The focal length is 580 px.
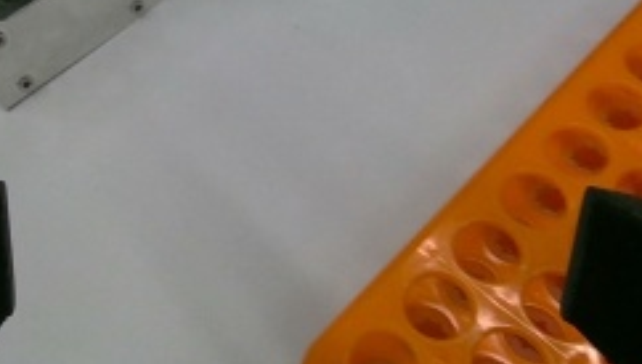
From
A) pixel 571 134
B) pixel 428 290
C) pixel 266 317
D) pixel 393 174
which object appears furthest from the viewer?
pixel 393 174

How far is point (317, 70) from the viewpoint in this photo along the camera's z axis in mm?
272

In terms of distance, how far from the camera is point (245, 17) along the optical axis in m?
0.291

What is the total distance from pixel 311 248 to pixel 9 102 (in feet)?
0.551

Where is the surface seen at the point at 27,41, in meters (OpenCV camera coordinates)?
(-0.138, -0.067, 0.252)

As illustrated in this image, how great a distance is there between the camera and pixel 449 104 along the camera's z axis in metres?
0.258

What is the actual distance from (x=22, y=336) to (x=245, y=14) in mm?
185

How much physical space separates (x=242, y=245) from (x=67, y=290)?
0.073 metres

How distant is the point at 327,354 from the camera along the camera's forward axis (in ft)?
0.527

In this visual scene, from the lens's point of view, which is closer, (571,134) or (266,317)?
(571,134)

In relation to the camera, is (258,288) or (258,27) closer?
(258,288)

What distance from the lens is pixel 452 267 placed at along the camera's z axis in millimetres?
172

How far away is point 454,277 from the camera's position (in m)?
0.170

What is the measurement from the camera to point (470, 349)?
0.528ft

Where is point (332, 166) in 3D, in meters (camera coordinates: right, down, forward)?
(0.004, -0.007, 0.245)

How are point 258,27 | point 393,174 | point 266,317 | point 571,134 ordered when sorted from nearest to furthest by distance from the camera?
point 571,134
point 266,317
point 393,174
point 258,27

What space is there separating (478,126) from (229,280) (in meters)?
0.121

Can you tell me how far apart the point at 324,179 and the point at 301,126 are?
0.029 metres

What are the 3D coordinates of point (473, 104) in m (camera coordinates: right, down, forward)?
(0.064, -0.033, 0.258)

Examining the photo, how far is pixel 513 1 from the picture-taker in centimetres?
28.7

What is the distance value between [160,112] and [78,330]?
105 mm

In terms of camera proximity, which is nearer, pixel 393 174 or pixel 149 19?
pixel 393 174

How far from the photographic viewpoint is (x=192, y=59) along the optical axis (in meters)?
0.279
